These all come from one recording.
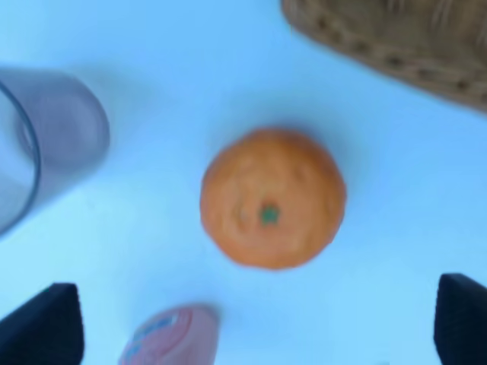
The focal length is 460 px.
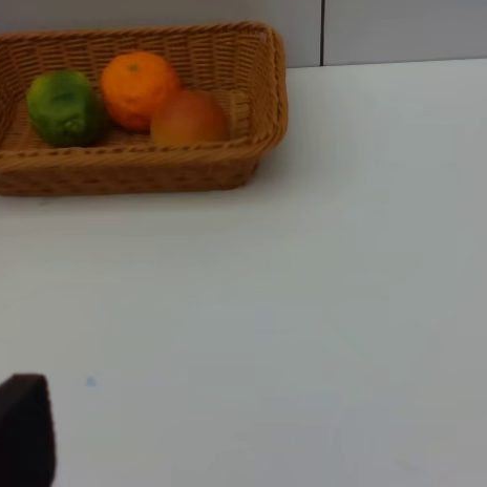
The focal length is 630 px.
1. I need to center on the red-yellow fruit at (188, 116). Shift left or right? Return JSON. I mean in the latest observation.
{"value": "left"}
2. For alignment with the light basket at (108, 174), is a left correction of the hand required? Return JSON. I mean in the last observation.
{"value": true}
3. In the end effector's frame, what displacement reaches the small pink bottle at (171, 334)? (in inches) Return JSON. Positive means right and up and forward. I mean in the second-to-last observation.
{"right_in": -1.7, "up_in": -3.8, "forward_in": 4.0}
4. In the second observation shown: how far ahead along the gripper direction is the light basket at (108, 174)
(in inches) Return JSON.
{"value_in": 15.7}
